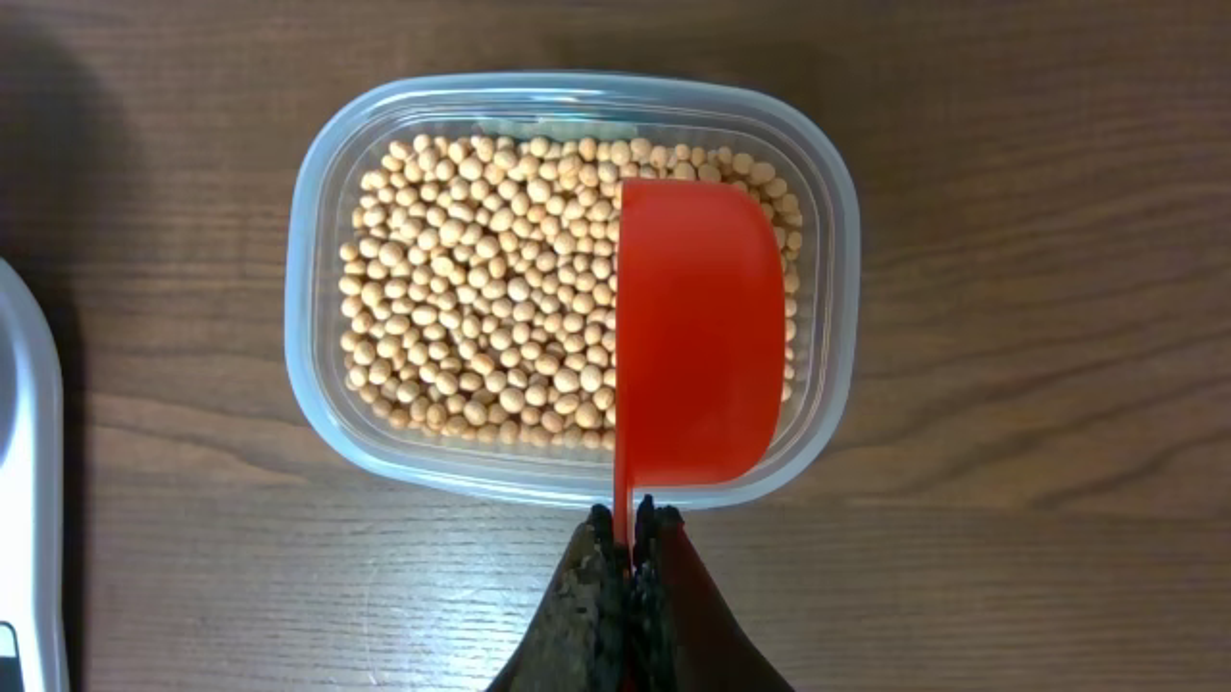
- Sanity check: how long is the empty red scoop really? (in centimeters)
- approximately 5.3 centimeters
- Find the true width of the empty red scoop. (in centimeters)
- approximately 2.8 centimeters
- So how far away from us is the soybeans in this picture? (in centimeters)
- approximately 19.4 centimeters
